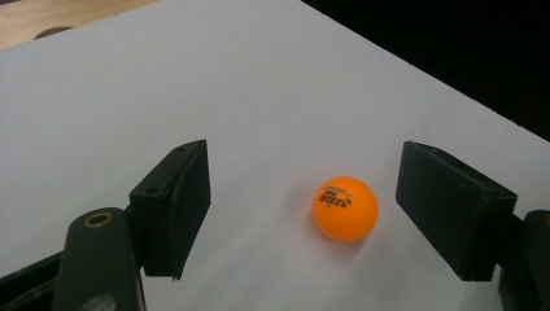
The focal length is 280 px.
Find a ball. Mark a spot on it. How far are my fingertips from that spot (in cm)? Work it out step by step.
Where the fingertips would meet: at (300, 160), depth ≈ 11.2 cm
Ball: at (345, 209), depth ≈ 15.8 cm
Ahead = object depth − fingertip depth = 15.8 − 11.2 = 4.6 cm
Right of the fingertips ≈ 3.0 cm
Down from the fingertips ≈ 2.8 cm
Total distance = √(ahead² + right² + down²) = √(4.6² + 3.0² + 2.8²) = 6.2 cm
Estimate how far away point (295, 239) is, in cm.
18.0
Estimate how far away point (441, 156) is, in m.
0.086
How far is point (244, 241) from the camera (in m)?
0.173
